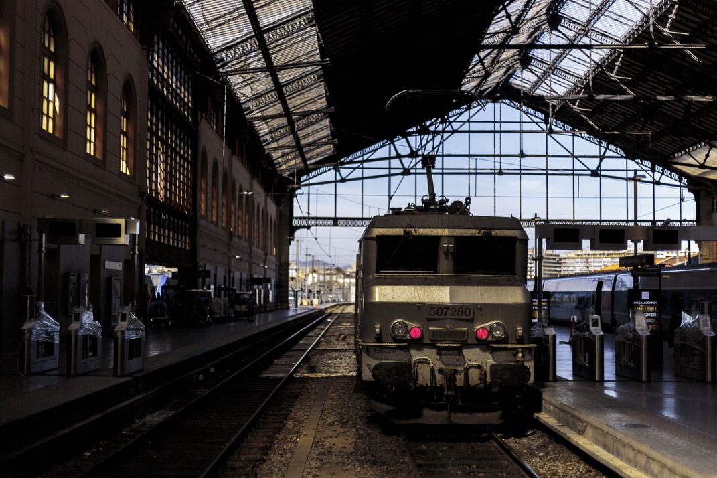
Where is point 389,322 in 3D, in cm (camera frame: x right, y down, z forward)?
(42, 112, 1055)

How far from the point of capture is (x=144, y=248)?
1115 inches

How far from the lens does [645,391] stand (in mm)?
13141

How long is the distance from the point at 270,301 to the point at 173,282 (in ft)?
87.5

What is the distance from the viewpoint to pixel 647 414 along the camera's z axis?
34.2 feet

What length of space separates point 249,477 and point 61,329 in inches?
574

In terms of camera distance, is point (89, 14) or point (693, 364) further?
point (89, 14)

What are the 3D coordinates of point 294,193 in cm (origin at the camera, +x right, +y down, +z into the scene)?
(-477, -344, 5875)

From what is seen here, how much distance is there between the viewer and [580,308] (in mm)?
39531

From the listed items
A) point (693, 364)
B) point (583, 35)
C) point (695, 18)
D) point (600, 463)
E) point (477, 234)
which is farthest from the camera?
point (583, 35)

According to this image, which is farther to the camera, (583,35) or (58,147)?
(583,35)

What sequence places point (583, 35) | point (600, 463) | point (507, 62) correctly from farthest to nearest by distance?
point (507, 62), point (583, 35), point (600, 463)

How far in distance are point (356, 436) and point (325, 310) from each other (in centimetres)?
6378

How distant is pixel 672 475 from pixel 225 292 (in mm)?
37456

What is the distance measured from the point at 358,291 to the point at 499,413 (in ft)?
9.75

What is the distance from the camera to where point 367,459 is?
9250 millimetres

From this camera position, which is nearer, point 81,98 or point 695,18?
point 81,98

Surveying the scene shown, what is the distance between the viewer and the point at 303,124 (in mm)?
46688

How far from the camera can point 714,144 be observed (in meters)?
41.0

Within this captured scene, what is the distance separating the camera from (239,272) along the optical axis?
1987 inches

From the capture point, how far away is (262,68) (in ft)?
98.8

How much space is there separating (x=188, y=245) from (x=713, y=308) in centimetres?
2241

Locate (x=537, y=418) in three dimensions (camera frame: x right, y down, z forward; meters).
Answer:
(2.67, 2.67, 11.68)
